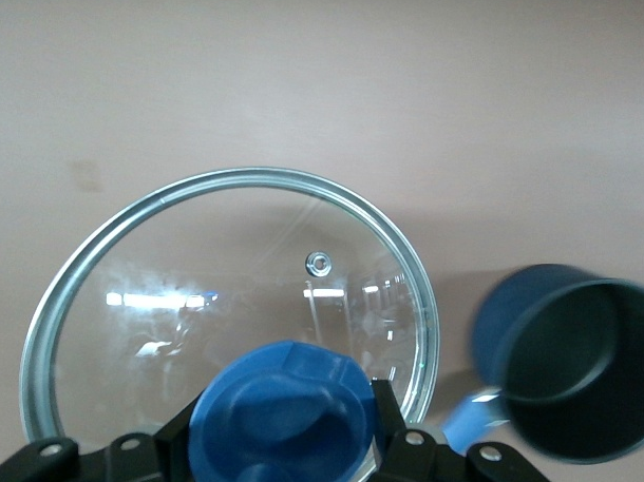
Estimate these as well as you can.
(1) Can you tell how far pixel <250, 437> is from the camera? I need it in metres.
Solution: About 0.12 metres.
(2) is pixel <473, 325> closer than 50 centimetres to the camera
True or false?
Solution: true
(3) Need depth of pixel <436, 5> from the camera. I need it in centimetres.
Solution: 37 centimetres or so.
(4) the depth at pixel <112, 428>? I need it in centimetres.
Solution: 41 centimetres.
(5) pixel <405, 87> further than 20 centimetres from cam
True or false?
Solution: true
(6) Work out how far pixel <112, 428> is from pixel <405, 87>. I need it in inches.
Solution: Looks like 17 inches.
